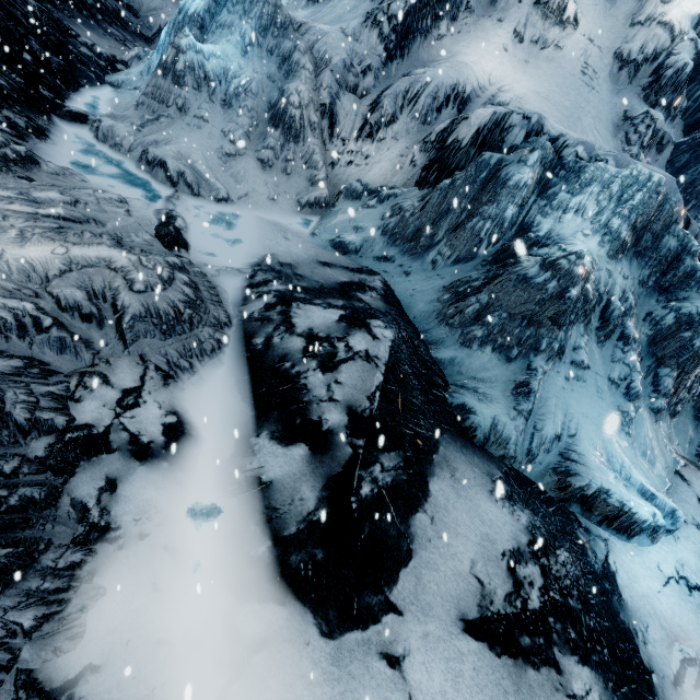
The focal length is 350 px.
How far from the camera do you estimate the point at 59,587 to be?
366cm

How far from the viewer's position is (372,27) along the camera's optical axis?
1249 centimetres

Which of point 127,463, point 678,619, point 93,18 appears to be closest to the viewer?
point 127,463

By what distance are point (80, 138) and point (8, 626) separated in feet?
40.1

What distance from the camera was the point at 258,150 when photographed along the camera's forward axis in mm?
11414

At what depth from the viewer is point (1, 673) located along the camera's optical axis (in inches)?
124

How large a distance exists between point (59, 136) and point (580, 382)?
15.3 meters

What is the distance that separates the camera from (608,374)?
8.79m

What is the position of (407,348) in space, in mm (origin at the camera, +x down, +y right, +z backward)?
(-34, 1188, -7238)

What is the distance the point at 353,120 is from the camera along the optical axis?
12.3m

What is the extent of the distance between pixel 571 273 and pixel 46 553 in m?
9.95

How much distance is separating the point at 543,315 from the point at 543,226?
2976 millimetres

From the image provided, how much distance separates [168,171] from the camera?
9781 mm

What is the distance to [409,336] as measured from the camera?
7543mm

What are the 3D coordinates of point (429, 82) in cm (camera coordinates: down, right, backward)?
(-956, 284, -1252)

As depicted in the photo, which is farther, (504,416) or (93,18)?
(93,18)

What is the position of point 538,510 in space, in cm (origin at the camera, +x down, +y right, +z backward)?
(286, 337, -625)

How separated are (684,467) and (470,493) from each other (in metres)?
7.48

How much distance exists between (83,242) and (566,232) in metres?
11.1

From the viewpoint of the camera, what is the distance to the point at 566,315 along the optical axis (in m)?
8.09

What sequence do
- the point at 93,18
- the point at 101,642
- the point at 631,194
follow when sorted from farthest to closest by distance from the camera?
the point at 93,18 > the point at 631,194 > the point at 101,642

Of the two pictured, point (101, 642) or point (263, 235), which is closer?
point (101, 642)

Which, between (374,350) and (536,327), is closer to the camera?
(374,350)
